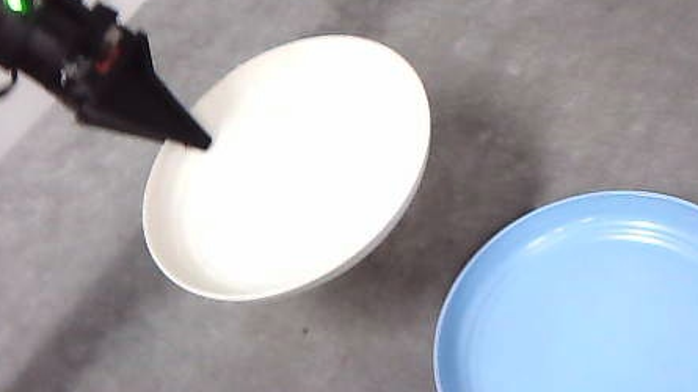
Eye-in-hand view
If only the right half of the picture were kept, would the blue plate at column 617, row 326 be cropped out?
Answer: no
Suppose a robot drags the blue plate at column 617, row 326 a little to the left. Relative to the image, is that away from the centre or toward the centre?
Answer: toward the centre
